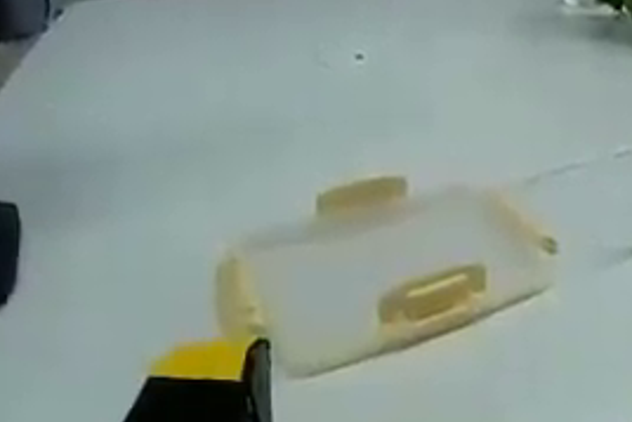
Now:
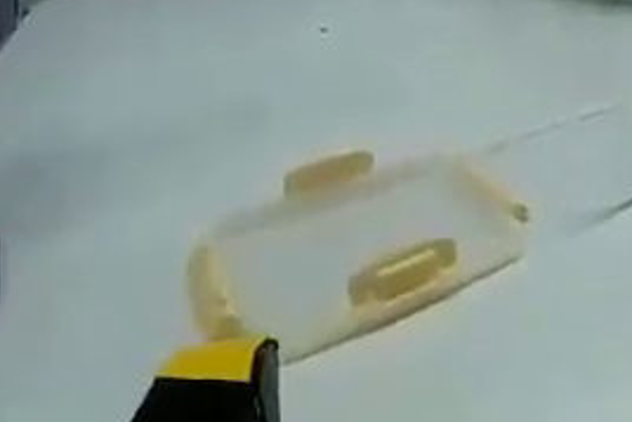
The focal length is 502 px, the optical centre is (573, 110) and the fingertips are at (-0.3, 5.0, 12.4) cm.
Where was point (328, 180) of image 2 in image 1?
[362, 202]
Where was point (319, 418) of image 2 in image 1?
out of view
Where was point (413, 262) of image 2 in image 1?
[444, 286]
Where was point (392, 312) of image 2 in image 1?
[420, 332]
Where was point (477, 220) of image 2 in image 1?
[507, 250]
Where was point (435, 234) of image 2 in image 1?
[465, 260]
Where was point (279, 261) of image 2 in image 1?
[308, 276]
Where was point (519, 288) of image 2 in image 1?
[548, 319]
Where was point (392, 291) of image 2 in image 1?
[421, 312]
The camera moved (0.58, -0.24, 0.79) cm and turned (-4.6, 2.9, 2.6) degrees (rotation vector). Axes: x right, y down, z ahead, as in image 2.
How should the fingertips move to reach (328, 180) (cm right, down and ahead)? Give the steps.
In image 1: (362, 202)
Lens distortion: too large to triangulate
Estimated depth ≈ 28.2 cm
Right of the camera ≈ -15.1 cm
Down from the camera ≈ 4.3 cm
Offset = (right, down, depth) - fingertips = (-15.1, 4.3, 28.2) - (-0.3, 5.0, 12.4) = (-14.8, -0.7, 15.8) cm
Between the fingers? no
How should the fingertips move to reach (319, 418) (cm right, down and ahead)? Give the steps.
In image 1: out of view, so can't triangulate
Estimated depth ≈ 16.1 cm
Right of the camera ≈ -10.6 cm
Down from the camera ≈ 12.9 cm
Offset = (right, down, depth) - fingertips = (-10.6, 12.9, 16.1) - (-0.3, 5.0, 12.4) = (-10.3, 7.9, 3.7) cm
Between the fingers? no
